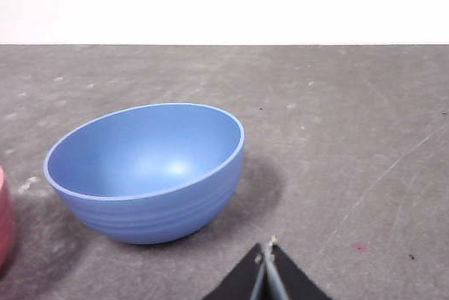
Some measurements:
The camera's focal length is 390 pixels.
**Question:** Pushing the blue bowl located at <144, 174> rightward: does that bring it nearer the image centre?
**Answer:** yes

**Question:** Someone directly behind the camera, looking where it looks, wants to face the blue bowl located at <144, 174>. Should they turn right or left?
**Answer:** left

